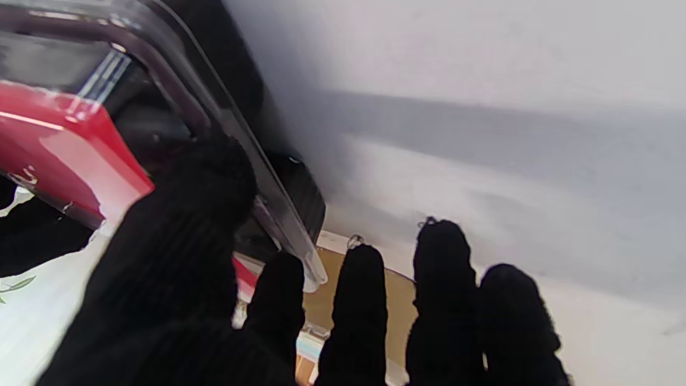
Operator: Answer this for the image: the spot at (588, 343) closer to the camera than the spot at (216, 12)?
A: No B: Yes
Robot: A
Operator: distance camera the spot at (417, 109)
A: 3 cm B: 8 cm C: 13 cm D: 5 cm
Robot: C
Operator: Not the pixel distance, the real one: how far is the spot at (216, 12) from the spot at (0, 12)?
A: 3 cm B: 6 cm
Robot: B
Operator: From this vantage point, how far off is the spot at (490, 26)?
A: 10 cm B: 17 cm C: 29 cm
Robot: A
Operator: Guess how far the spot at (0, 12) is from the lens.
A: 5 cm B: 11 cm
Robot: B
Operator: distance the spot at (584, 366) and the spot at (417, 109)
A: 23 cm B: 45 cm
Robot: A
